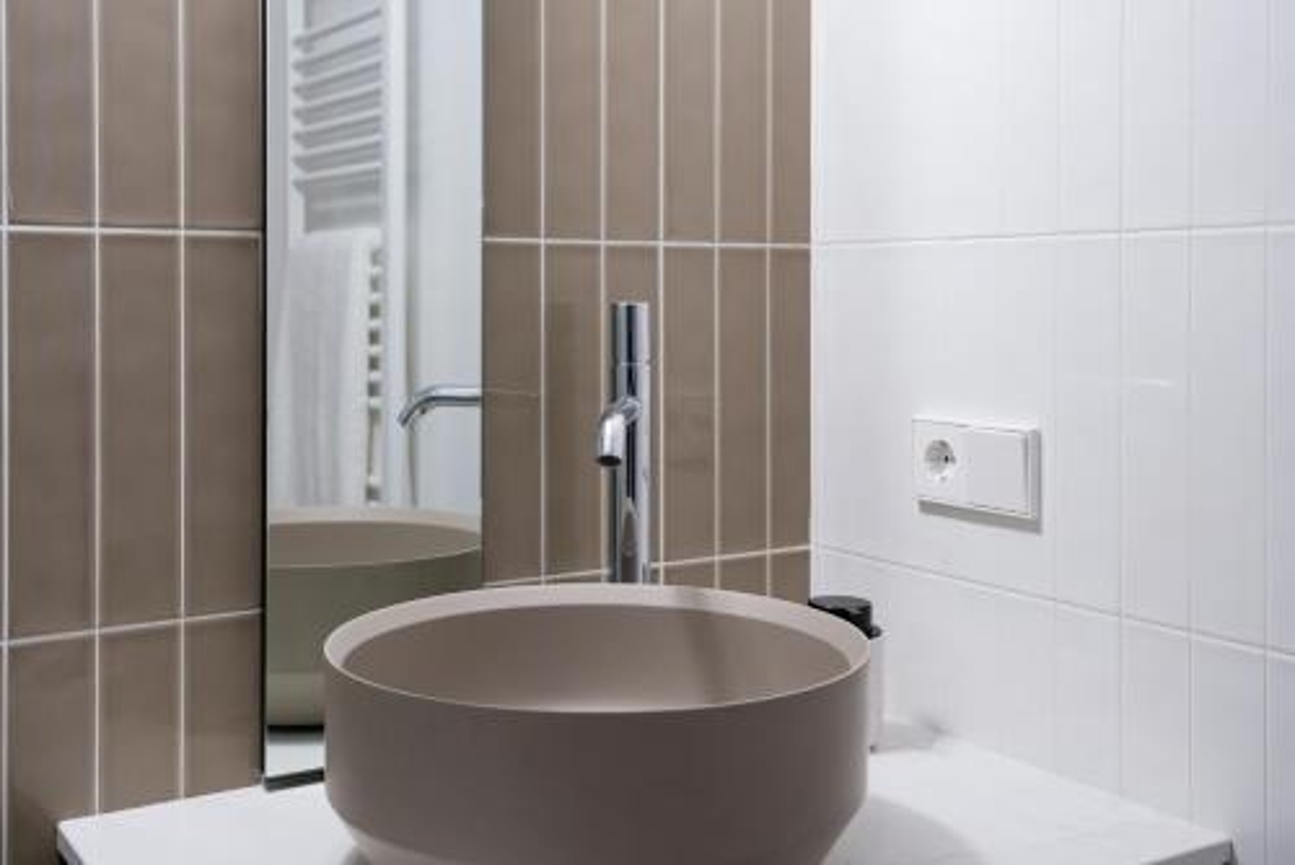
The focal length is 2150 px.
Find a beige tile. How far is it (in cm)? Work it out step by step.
Location: (47, 433)
Endpoints: (47, 630), (53, 236)
Span in pixels = sqrt((53 - 47)**2 + (630 - 236)**2) = 394 px
Real span ~ 30.6 cm
Depth = focal length * real span / span in pixels = 2150 * 30.6 / 394 = 167.0 cm
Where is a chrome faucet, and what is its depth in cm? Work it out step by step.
Location: (630, 444)
Endpoints: (630, 304), (630, 581)
Span in pixels = 581 - 304 = 277 px
Real span ~ 23.9 cm
Depth = focal length * real span / span in pixels = 2150 * 23.9 / 277 = 185.5 cm
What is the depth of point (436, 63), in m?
1.827
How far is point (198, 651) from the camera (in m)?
1.747
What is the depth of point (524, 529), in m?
1.918
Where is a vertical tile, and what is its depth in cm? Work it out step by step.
Location: (1228, 436)
Endpoints: (1228, 239), (1234, 638)
Span in pixels = sqrt((1234 - 1228)**2 + (638 - 239)**2) = 399 px
Real span ~ 31.0 cm
Depth = focal length * real span / span in pixels = 2150 * 31.0 / 399 = 167.0 cm
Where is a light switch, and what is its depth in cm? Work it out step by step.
Location: (977, 467)
Endpoints: (912, 451), (1037, 483)
Span in pixels = sqrt((1037 - 912)**2 + (483 - 451)**2) = 129 px
Real span ~ 11.2 cm
Depth = focal length * real span / span in pixels = 2150 * 11.2 / 129 = 186.7 cm
